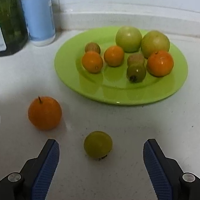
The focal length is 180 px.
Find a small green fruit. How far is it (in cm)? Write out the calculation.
Position in the image: (98, 145)
Endpoints: (87, 155), (108, 134)
Span in the image = √((108 − 87)² + (155 − 134)²) = 30 px
Real span ≈ 3.0 cm
Depth = focal length × real span / span in the image = 180 × 3.0 / 30 = 18.0 cm
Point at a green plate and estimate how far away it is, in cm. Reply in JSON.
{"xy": [174, 86], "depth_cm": 24.0}
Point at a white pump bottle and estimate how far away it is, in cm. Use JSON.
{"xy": [37, 5], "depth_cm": 29.7}
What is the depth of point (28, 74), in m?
0.296
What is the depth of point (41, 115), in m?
0.194
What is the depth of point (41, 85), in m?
0.274
